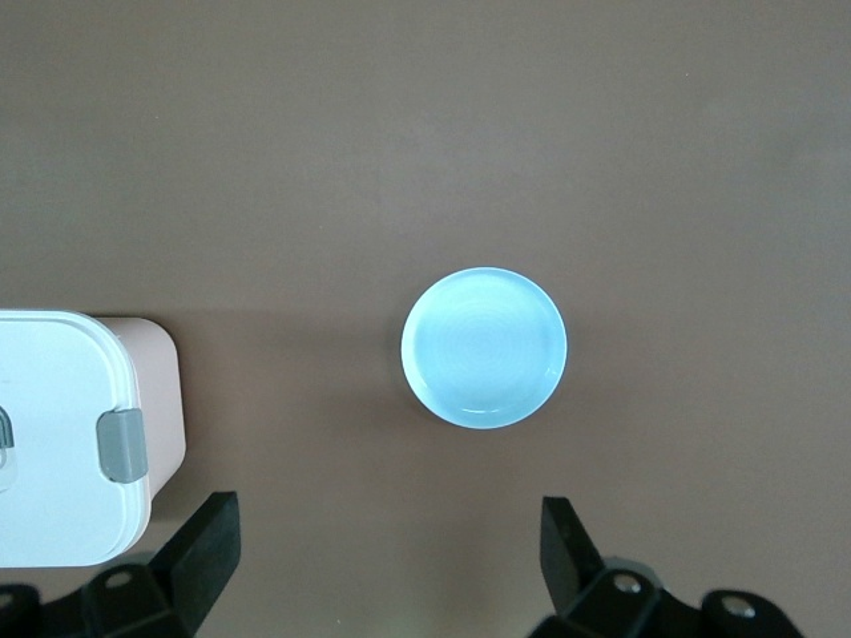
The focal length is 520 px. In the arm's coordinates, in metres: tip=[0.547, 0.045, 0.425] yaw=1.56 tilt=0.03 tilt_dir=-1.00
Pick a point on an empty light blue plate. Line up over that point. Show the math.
Empty light blue plate: at (487, 350)
Where the gripper would land: (424, 324)
Gap right in the image ≈ 0.071 m
Gap up in the image ≈ -0.031 m
Image right, in the arm's axes = (cos(yaw), sin(yaw)) = (cos(1.56), sin(1.56)) = (0.011, 1.000)
Image up, in the arm's axes = (-sin(yaw), cos(yaw)) = (-1.000, 0.011)
Move = gap right × image right + gap up × image up = 0.071 × (0.011, 1.000) + (-0.031) × (-1.000, 0.011) = (0.032, 0.071) m
Target = tip + move = (0.547, 0.045) + (0.032, 0.071) = (0.579, 0.116) m
Length of the move = √(0.032² + 0.071²) = 0.078 m
Lined up to begin with (within 0.02 m)? 0.078 ≥ 0.02, so no
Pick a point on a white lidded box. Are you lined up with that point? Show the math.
White lidded box: at (53, 424)
Where the gripper would land: (424, 324)
Gap right in the image ≈ -0.322 m
Gap up in the image ≈ -0.063 m
Image right, in the arm's axes = (cos(yaw), sin(yaw)) = (cos(1.56), sin(1.56)) = (0.011, 1.000)
Image up, in the arm's axes = (-sin(yaw), cos(yaw)) = (-1.000, 0.011)
Move = gap right × image right + gap up × image up = -0.322 × (0.011, 1.000) + (-0.063) × (-1.000, 0.011) = (0.059, -0.323) m
Target = tip + move = (0.547, 0.045) + (0.059, -0.323) = (0.606, -0.278) m
Length of the move = √(0.059² + (-0.323)²) = 0.328 m
Lined up (within 0.02 m)? 0.328 ≥ 0.02, so no
